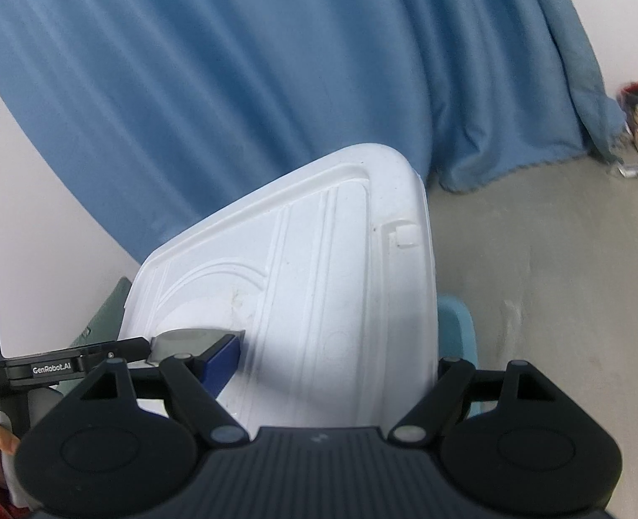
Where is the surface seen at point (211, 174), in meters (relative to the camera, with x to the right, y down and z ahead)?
(-0.274, -0.218, 0.749)

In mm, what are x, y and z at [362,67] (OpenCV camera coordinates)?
(76, -342, 478)

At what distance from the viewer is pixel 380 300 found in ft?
0.384

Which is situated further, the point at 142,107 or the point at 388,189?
the point at 142,107

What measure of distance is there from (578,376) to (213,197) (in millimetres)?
853

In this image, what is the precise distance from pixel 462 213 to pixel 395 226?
52.7cm

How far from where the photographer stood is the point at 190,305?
20.0 cm

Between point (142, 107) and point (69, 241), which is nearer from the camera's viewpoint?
point (142, 107)

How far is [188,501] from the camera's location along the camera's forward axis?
0.035m

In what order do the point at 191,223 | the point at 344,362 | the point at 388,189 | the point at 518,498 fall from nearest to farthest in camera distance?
1. the point at 518,498
2. the point at 344,362
3. the point at 388,189
4. the point at 191,223

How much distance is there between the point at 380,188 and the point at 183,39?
67.0 cm

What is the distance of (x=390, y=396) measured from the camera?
0.096 m

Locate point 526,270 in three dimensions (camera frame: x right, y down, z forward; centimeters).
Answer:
(33.4, 1.4, 42.3)

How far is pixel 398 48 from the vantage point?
0.424 m

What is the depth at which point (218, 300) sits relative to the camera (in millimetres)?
183

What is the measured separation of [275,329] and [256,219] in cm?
8.7

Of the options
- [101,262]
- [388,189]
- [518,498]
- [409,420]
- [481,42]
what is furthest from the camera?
[101,262]

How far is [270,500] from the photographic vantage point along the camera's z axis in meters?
0.038

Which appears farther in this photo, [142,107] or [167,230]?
[167,230]

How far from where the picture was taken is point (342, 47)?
18.38 inches

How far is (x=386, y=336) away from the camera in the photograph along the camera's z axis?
10.8cm

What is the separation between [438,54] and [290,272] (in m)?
0.534

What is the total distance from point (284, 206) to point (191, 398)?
142 millimetres
